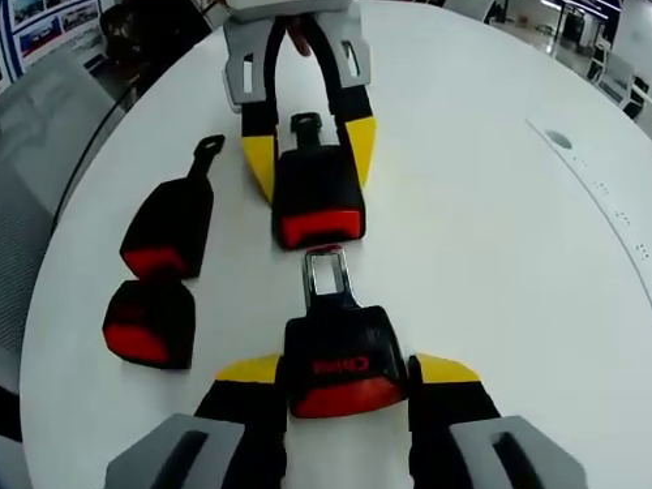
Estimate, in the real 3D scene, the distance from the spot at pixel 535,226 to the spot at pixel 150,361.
A straight line from the spot at pixel 535,226 to the spot at pixel 150,361 would be 10.3 in long.

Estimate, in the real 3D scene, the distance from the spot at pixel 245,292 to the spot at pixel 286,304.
A straight line from the spot at pixel 245,292 to the spot at pixel 286,304 would be 1.0 in long.

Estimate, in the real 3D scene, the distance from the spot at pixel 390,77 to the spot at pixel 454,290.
A straight line from the spot at pixel 390,77 to the spot at pixel 454,290 would be 12.1 in long.

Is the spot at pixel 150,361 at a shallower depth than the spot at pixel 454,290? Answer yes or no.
Yes

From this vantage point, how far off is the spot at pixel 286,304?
In this image, the depth of the spot at pixel 286,304 is roughly 5.7 in.

